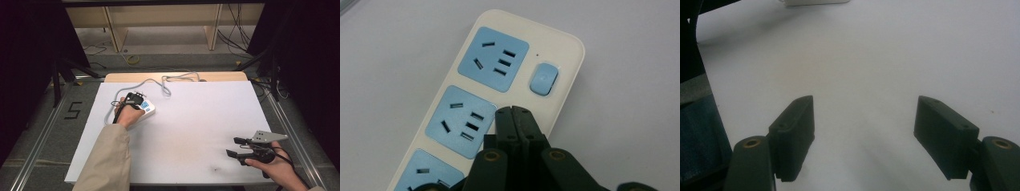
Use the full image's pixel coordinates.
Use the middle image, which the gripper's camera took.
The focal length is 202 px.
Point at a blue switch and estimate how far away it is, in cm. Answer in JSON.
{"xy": [543, 78], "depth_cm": 11.4}
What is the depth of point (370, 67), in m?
0.170
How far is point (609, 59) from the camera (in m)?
0.142
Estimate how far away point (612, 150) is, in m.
0.130
